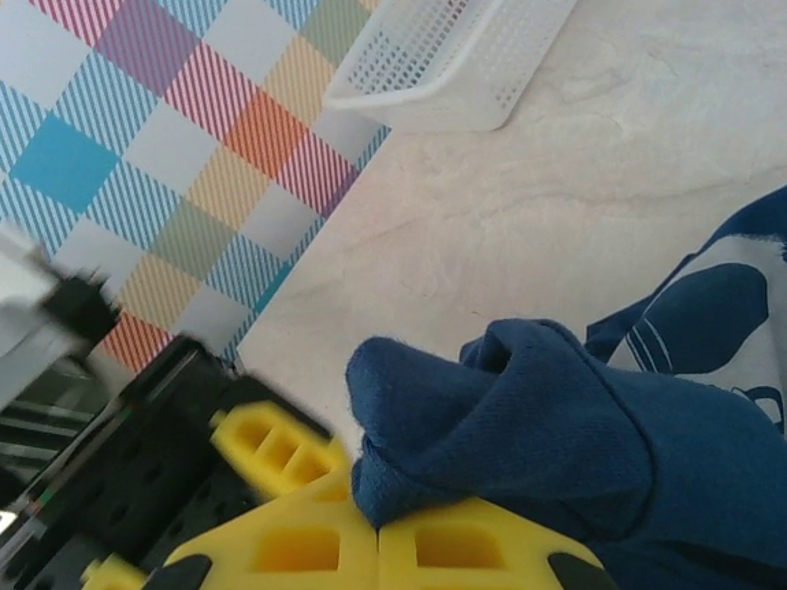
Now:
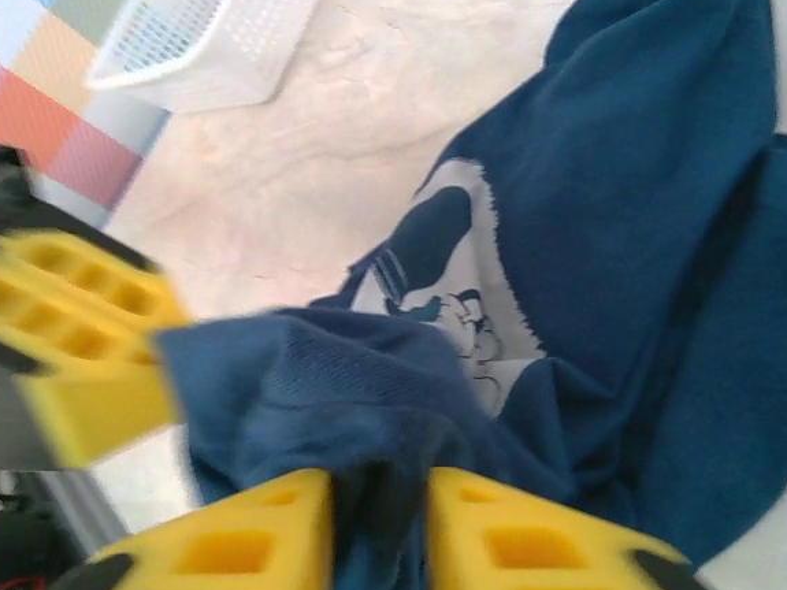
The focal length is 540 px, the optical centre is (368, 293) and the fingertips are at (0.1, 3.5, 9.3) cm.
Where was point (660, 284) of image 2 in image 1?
out of view
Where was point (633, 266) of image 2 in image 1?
out of view
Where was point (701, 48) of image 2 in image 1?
out of view
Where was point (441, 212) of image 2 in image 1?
[724, 291]
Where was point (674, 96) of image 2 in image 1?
out of view
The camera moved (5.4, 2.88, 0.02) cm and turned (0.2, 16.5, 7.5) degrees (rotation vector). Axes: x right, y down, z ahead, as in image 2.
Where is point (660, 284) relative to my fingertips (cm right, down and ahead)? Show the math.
Match in image 1: out of view, so can't triangulate
Depth by eye: about 23.4 cm
Right of the camera = (x - centre x) * depth / focal length = (660 - 368) * 23.4 / 540 = 12.7 cm
Down from the camera = (y - centre y) * depth / focal length = (284 - 293) * 23.4 / 540 = -0.4 cm
From the fingertips = (right, down, depth) - fingertips = (12.7, -0.4, 23.4) - (0.1, 3.5, 9.3) = (12.6, -3.9, 14.1) cm
Between the fingers? no
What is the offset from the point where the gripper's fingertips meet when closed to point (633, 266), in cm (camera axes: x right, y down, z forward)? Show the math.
Match in image 1: out of view, so can't triangulate
Depth by eye: about 24.3 cm
Right of the camera = (x - centre x) * depth / focal length = (633 - 368) * 24.3 / 540 = 11.9 cm
Down from the camera = (y - centre y) * depth / focal length = (266 - 293) * 24.3 / 540 = -1.2 cm
From the fingertips = (right, down, depth) - fingertips = (11.9, -1.2, 24.3) - (0.1, 3.5, 9.3) = (11.8, -4.7, 15.0) cm
Between the fingers? no
